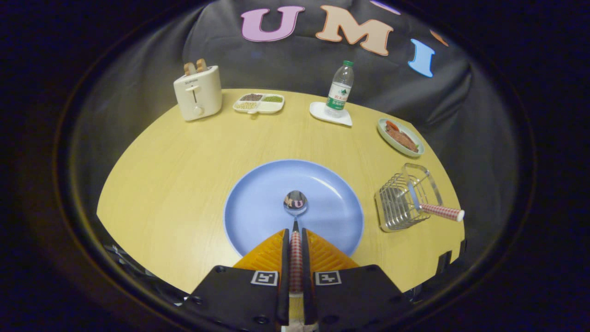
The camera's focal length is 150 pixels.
Operator: What is the distance between the spoon seen at (295, 203) and pixel (403, 109), measured point to point in cm? A rough figure will do. Spell it out.
Robot: eighty-one centimetres
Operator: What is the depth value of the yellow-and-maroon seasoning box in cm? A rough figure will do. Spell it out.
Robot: not in frame
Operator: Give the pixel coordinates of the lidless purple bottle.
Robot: lidless purple bottle not found
Operator: Find the depth of pixel (321, 97). I need it in cm. A rough figure will do. Spell it out.
Robot: sixty-one centimetres
